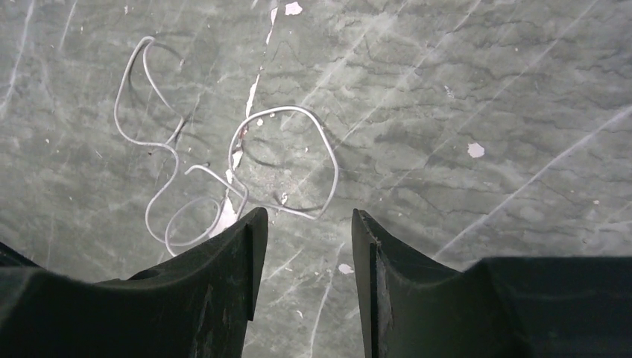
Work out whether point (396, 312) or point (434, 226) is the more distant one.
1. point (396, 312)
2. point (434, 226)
2
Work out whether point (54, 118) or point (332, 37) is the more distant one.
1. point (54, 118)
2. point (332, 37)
1
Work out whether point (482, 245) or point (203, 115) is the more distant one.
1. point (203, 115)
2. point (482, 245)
1
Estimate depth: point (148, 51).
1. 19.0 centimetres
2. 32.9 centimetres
1
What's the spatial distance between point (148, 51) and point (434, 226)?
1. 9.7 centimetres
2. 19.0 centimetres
2
